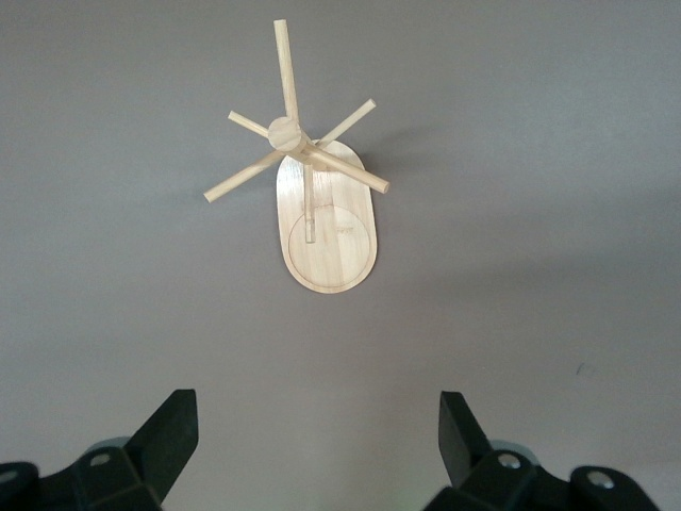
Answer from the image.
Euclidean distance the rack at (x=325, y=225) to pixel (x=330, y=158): 27.0cm
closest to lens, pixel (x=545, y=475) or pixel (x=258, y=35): Pixel (x=545, y=475)
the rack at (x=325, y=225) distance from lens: 58.9cm
